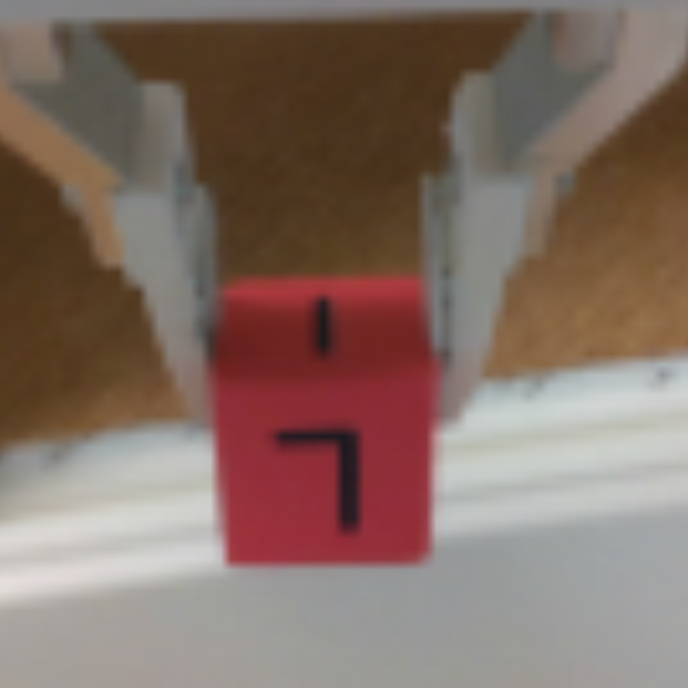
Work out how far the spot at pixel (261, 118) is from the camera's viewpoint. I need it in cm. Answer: 43.8 centimeters
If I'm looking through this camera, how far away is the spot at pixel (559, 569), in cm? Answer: 26.4 centimeters
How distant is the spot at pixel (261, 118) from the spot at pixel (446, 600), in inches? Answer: 9.5 inches
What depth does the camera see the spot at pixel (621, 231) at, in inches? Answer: 14.1 inches
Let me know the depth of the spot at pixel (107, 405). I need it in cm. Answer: 30.8 centimeters
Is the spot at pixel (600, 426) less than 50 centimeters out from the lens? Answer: Yes
